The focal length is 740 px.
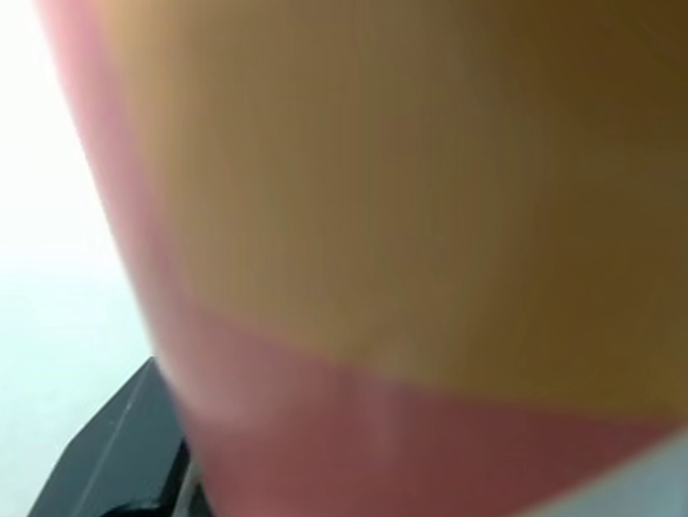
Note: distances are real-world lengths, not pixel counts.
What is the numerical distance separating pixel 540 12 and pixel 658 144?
1.0 cm

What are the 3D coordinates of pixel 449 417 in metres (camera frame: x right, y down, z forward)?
(0.007, 0.011, 0.052)

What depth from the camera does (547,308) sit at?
1.80 inches

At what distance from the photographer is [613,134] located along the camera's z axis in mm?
40

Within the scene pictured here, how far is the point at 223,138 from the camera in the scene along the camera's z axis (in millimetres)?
50

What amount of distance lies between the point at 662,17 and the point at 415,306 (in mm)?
24

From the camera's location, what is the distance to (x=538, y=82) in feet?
0.132

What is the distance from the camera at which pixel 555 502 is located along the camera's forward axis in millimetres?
53

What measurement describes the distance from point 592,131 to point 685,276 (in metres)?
0.011

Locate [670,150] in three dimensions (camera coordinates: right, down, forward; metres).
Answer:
(0.019, -0.006, 0.040)

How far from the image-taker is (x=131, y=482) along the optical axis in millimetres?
68

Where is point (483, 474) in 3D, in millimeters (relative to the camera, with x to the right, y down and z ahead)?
(10, 16, 53)

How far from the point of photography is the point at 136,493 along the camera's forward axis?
6.7cm

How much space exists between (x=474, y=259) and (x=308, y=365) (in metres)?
0.016

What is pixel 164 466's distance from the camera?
69 millimetres

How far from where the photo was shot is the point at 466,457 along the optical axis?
0.173ft
